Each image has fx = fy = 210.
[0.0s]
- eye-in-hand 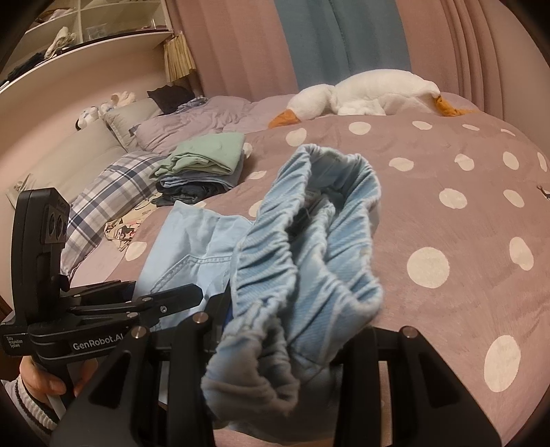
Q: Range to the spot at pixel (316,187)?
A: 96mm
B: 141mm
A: A: 96mm
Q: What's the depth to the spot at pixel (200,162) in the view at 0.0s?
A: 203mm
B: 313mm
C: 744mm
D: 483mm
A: D: 483mm
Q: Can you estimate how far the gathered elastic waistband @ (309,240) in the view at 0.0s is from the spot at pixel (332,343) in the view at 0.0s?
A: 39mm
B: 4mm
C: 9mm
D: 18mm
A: A: 39mm
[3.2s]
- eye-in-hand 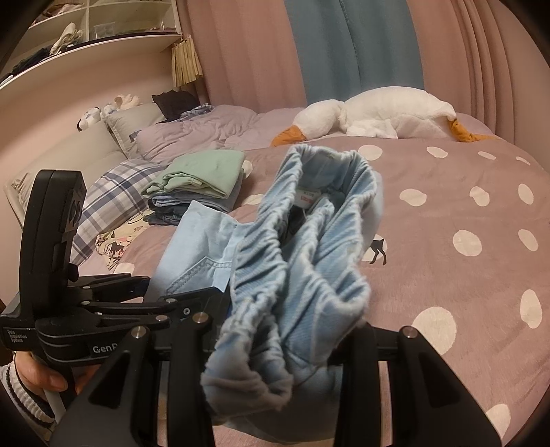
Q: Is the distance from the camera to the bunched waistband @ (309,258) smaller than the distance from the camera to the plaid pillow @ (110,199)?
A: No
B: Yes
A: B: Yes
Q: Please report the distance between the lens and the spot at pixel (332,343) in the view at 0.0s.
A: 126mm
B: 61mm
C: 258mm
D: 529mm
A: B: 61mm
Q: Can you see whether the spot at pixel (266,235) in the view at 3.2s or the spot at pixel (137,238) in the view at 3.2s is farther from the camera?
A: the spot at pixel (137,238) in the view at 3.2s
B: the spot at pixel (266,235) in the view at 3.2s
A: A: the spot at pixel (137,238) in the view at 3.2s
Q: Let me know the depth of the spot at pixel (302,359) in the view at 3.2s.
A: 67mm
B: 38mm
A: A: 67mm
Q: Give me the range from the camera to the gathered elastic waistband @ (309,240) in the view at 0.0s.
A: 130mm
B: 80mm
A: B: 80mm
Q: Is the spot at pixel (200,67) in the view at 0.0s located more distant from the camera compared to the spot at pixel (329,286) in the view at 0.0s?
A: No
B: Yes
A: B: Yes
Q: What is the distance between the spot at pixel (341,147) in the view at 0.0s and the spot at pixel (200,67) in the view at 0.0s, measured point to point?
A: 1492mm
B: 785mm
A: A: 1492mm
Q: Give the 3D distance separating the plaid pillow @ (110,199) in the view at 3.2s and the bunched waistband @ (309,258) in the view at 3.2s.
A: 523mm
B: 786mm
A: B: 786mm
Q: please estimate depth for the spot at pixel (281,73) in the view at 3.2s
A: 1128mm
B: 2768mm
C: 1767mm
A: A: 1128mm
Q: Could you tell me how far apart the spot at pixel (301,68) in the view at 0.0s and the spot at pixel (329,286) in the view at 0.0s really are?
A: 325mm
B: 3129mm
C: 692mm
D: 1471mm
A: D: 1471mm
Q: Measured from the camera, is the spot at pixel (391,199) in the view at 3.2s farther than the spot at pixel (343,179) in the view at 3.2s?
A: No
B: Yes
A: B: Yes
